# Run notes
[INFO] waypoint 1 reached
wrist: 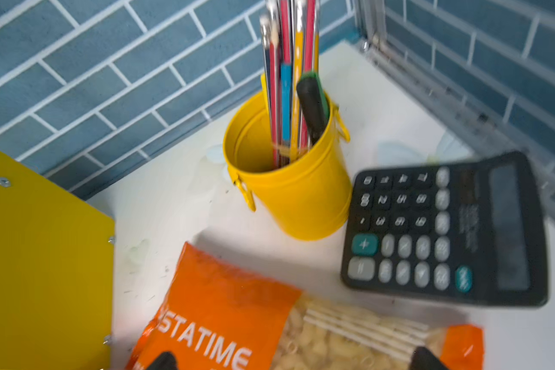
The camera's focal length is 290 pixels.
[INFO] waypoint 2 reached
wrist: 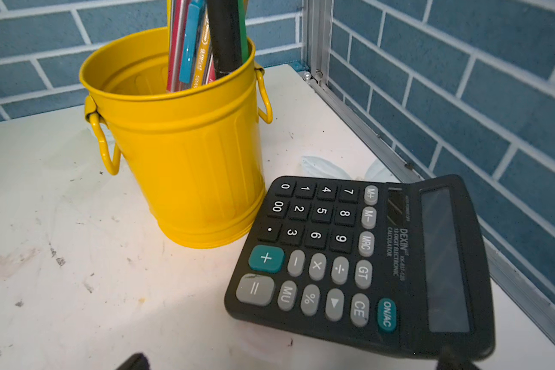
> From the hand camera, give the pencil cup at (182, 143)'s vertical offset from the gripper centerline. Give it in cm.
up 4.0 cm
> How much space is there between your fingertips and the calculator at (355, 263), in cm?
approximately 9.9 cm
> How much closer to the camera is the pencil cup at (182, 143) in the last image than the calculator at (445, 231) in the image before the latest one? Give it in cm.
7.9 cm
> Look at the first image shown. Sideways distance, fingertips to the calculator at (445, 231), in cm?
right 13.2 cm
